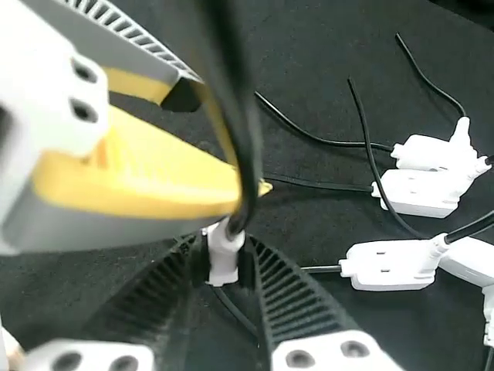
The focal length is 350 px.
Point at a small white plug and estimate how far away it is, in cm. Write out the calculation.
Position in the image: (380, 266)
Endpoints: (341, 271), (439, 260)
Size in the image = √((439 - 341)² + (271 - 260)²) = 99 px
Physical size ≈ 6.0 cm
Depth = focal length × physical size / size in the image = 350 × 6.0 / 99 = 21.2 cm
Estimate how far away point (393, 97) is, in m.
0.30
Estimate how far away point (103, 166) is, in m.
0.06
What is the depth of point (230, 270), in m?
0.13
